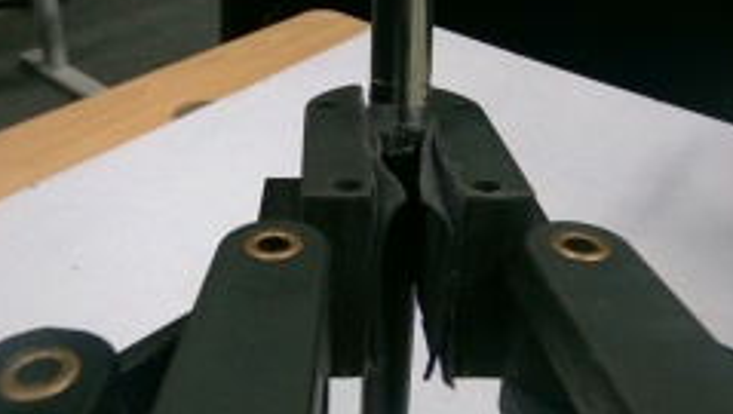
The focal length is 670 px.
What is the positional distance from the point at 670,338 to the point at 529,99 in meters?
0.500

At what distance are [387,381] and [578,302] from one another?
4.7 centimetres

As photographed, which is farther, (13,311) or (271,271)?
(13,311)

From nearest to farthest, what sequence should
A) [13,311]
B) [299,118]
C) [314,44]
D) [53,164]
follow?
[13,311]
[53,164]
[299,118]
[314,44]

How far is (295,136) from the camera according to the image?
46.1 centimetres

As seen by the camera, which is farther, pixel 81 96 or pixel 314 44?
pixel 81 96

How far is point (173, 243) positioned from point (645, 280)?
1.038 ft

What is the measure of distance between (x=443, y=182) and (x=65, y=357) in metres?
0.053

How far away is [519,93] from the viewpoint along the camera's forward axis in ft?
1.797

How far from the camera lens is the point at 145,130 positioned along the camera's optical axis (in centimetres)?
47.4

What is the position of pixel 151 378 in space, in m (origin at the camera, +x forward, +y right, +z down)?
(0.071, -0.023, 0.018)

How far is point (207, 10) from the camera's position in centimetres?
222.0

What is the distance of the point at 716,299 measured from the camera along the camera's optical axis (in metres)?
0.370

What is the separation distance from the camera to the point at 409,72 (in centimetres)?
11.0

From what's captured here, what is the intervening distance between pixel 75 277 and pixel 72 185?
8.2 cm

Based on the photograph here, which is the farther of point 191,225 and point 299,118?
point 299,118

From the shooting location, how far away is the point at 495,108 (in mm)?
523

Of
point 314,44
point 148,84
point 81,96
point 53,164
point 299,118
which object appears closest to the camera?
point 53,164

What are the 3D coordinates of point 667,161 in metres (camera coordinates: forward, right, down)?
(0.484, 0.215, -0.034)

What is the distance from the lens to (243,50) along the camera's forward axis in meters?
0.599

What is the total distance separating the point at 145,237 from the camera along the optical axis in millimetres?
359

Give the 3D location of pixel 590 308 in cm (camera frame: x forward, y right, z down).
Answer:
(6.8, 2.2, 1.0)

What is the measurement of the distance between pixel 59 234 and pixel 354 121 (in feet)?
0.984
